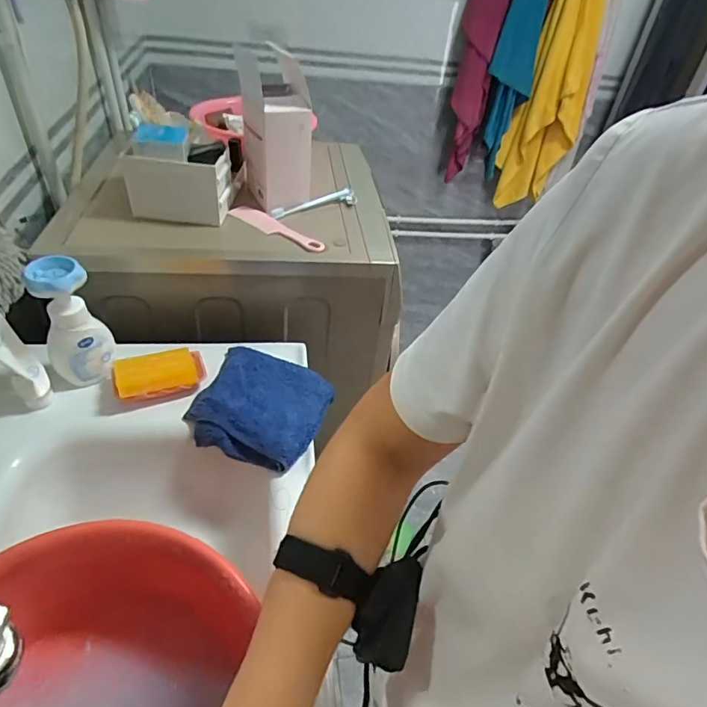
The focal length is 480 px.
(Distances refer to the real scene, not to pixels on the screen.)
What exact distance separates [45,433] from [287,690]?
1.789 ft

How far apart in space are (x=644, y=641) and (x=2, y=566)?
531mm

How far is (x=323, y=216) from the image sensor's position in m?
0.989

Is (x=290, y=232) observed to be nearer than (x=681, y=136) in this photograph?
No

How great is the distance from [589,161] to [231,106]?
1025 mm

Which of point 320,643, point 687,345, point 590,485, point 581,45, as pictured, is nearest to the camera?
point 687,345

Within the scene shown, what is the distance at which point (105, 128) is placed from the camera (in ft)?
3.994

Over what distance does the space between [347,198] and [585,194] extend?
0.829 metres

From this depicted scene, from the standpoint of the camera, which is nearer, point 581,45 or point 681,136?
point 681,136

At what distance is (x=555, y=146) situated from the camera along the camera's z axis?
2145mm

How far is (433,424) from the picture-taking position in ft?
1.032

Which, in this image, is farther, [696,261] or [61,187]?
[61,187]

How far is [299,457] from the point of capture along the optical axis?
0.657 m

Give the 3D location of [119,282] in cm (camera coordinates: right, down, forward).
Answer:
(-38.2, -11.7, 79.3)

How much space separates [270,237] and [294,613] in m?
0.689

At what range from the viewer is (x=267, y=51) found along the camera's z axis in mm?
1665

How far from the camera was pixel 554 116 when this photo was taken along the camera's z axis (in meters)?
2.037

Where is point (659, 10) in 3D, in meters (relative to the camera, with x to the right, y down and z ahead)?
(1.194, -1.337, 1.890)

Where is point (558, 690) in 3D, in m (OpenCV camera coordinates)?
(0.093, 0.153, 0.219)

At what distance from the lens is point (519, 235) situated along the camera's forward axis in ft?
0.877

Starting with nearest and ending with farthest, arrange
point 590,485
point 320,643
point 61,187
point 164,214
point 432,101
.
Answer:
point 590,485, point 320,643, point 164,214, point 61,187, point 432,101

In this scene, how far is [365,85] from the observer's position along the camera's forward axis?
1.896 m

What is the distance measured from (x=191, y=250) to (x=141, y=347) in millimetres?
182
